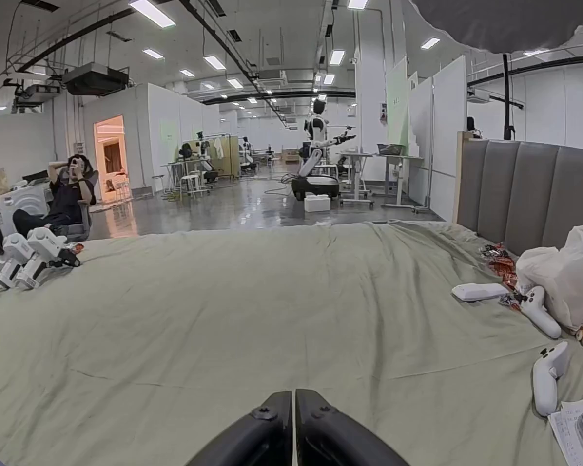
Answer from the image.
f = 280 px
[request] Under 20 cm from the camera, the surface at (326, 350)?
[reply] no
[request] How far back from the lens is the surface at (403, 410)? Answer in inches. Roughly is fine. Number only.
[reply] 10
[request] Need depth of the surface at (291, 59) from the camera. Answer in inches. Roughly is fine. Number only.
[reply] 260
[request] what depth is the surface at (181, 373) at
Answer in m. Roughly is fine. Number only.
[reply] 0.33
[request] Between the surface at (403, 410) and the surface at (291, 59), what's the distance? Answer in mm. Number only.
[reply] 7999
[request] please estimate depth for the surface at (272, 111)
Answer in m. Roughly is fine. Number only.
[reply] 6.57
